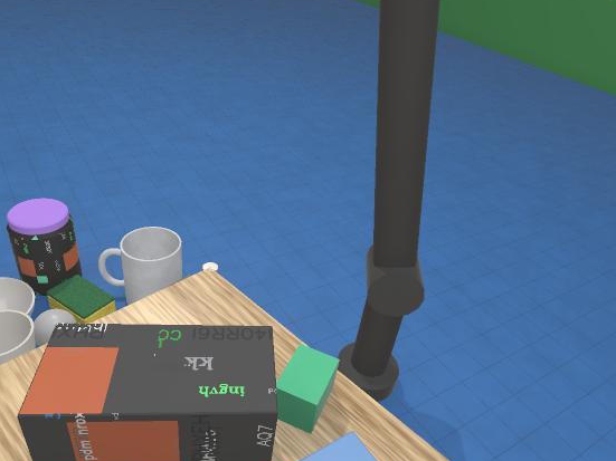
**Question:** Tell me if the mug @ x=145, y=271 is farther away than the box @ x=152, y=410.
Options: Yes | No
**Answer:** Yes

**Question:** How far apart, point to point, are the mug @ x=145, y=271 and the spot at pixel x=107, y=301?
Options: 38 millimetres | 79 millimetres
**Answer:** 79 millimetres

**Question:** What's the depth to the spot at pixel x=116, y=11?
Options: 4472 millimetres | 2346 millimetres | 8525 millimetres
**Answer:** 2346 millimetres

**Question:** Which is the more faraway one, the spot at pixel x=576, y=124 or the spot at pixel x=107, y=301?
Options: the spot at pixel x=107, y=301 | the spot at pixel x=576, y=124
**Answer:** the spot at pixel x=576, y=124

